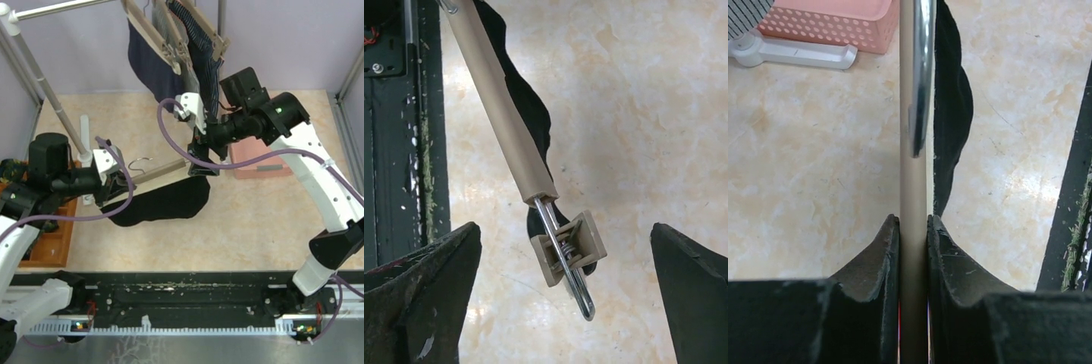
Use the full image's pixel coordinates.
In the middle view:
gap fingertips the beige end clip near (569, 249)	1.3cm
